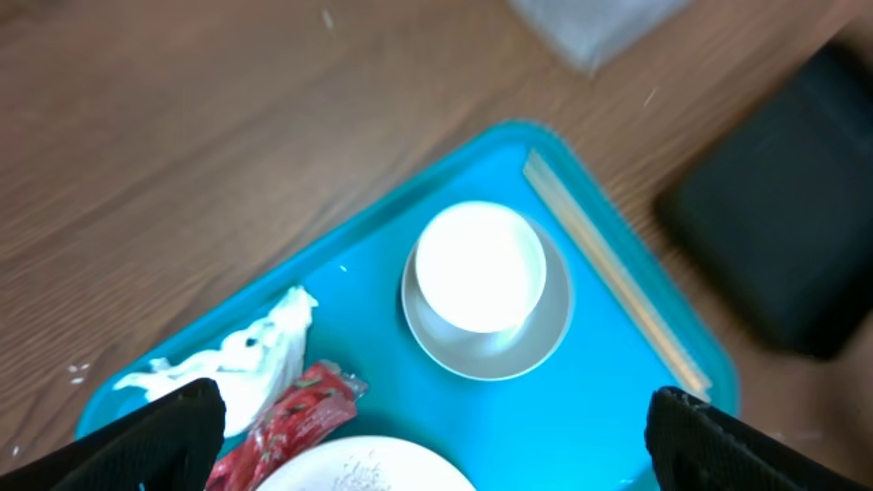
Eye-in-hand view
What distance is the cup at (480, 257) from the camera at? It's roughly 10.4 inches from the lens.
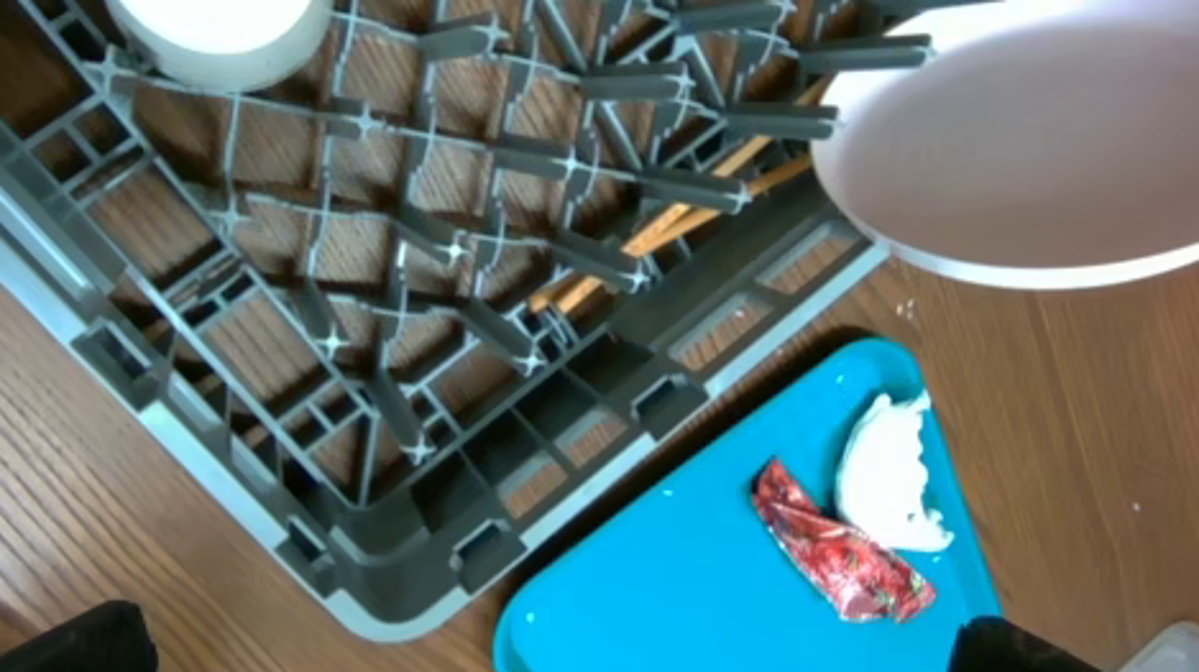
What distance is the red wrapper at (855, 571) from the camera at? It's roughly 19.9 inches from the lens.
